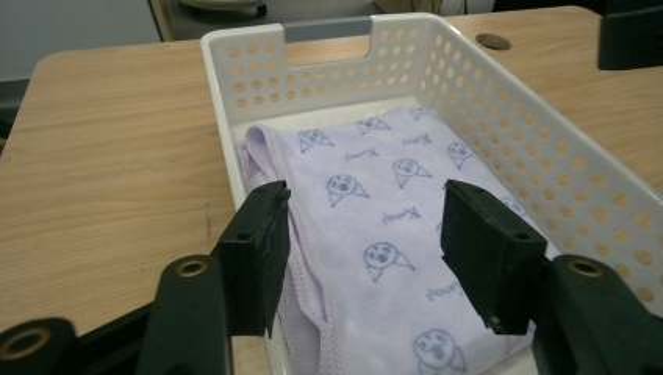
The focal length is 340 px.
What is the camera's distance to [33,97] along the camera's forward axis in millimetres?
325

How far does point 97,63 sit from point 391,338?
40.9 cm

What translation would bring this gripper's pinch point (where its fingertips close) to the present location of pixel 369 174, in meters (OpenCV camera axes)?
(0.018, -0.012, 0.136)

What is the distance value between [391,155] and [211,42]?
0.16 meters

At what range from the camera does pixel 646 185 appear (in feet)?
0.59

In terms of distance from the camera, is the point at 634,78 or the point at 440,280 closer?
the point at 440,280

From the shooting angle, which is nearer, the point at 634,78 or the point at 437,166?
the point at 437,166

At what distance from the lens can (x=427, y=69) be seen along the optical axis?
1.083 feet

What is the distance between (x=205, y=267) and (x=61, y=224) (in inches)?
9.36

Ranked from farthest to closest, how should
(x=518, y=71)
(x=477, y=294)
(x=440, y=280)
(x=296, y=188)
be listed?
(x=518, y=71) → (x=296, y=188) → (x=440, y=280) → (x=477, y=294)

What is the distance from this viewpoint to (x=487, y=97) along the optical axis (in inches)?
10.50

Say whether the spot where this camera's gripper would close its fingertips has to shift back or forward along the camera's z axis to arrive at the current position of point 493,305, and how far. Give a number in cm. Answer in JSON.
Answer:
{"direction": "back", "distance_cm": 3.6}

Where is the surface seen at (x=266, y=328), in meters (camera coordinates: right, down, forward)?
(-0.015, 0.032, 0.077)

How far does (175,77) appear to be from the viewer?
361mm

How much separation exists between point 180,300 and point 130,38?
1.42 meters

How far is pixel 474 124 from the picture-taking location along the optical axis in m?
0.28

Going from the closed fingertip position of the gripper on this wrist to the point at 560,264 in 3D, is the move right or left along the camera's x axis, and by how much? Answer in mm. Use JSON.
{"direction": "right", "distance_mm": 35}

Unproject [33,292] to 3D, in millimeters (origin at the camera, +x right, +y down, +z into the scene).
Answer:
(-181, 64, 205)

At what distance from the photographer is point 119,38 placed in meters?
1.16

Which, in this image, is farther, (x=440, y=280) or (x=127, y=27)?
(x=127, y=27)

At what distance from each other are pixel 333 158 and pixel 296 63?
18.8 cm

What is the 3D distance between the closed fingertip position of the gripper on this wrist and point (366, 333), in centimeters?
9.4

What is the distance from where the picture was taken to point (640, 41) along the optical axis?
14.7cm

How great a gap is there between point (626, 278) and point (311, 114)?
0.26 meters

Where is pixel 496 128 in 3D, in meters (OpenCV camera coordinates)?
(0.129, -0.046, 0.265)

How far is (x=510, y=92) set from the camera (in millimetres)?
245

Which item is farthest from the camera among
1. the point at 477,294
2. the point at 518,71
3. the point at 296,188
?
the point at 518,71
